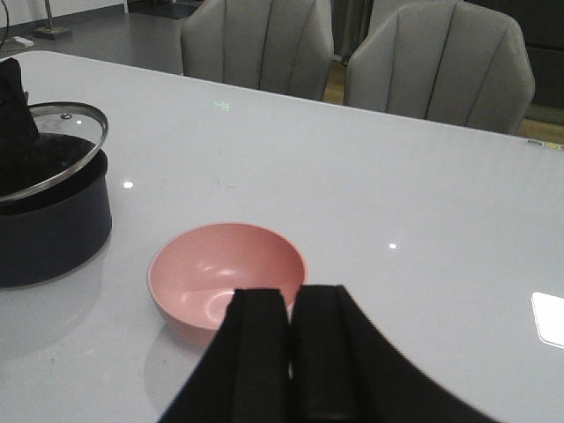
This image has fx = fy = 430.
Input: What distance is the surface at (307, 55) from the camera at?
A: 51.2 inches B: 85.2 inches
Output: A
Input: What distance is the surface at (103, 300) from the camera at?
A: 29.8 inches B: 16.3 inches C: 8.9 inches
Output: B
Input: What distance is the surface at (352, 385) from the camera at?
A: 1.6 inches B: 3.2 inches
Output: B
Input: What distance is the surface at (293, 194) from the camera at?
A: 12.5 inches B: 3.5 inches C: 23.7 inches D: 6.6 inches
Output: C
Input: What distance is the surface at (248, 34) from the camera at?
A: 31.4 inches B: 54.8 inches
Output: B
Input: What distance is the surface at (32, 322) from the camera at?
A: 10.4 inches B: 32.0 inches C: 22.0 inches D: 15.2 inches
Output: D
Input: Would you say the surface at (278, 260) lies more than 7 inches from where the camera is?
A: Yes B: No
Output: A
